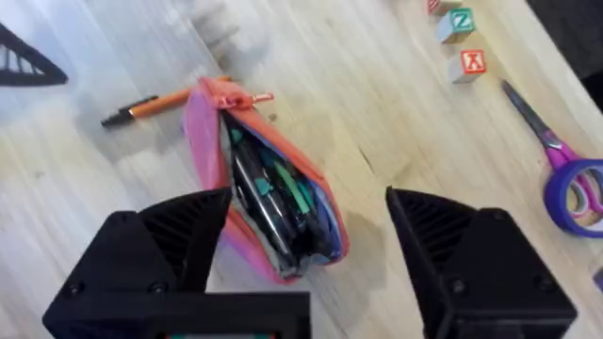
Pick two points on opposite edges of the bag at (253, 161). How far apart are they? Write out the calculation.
Physical size ≈ 20.9 cm
Opposite edges: (216, 79), (304, 271)
Apparent size = √((304 − 216)² + (271 − 79)²) = 211 px
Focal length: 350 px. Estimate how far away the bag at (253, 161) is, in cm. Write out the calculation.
Distance = focal length × physical size ÷ apparent size = 350 × 20.9 ÷ 211 = 34.7 cm
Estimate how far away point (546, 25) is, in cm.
152.8
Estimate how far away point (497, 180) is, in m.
0.430
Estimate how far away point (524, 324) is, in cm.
10.4
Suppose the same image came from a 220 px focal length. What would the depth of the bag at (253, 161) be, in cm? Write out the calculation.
Distance = focal length × physical size ÷ apparent size = 220 × 20.9 ÷ 211 = 21.8 cm
